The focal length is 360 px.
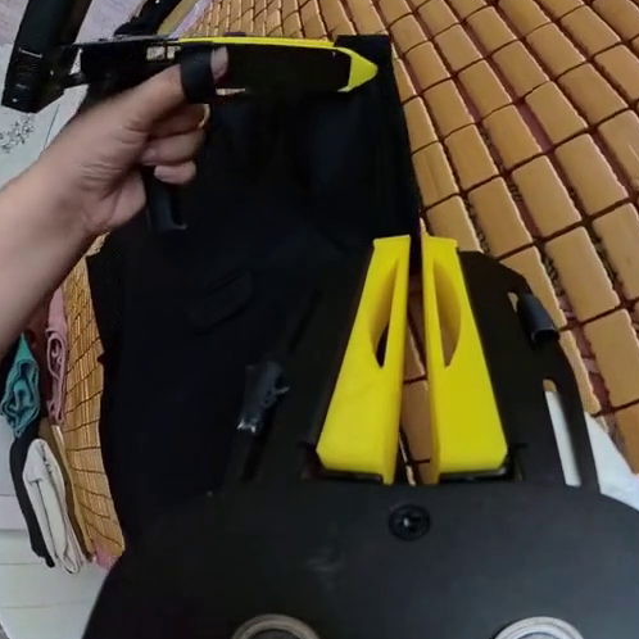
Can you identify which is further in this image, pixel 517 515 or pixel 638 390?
pixel 638 390

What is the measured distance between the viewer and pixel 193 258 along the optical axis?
34.9 cm

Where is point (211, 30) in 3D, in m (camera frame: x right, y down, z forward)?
(-0.206, -0.444, 0.452)

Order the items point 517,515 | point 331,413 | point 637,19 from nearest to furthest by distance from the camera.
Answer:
point 517,515, point 331,413, point 637,19

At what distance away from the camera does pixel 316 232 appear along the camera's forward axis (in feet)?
0.80

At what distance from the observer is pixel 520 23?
0.15 m

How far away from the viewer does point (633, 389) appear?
0.12 m

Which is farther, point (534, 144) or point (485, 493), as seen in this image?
point (534, 144)

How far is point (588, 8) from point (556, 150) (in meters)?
0.11

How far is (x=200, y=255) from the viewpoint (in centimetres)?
34.0

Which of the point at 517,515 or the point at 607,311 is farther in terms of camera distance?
the point at 607,311

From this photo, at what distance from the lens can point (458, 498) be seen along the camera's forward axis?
5.1 centimetres

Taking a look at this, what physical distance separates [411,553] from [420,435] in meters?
0.14

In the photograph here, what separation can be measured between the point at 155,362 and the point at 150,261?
0.395 ft

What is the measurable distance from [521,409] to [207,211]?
1.100ft

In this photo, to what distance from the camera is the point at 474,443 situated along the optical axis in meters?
0.06

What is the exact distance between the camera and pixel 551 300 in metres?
0.14

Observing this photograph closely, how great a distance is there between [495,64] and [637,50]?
0.09 metres

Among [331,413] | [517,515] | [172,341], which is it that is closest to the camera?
[517,515]

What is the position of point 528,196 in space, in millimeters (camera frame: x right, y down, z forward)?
(102, -58, 149)

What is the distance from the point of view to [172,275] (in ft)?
1.24

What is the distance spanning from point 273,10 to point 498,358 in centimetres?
46.9

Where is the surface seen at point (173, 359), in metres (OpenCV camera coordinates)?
(-0.150, 0.045, 0.365)
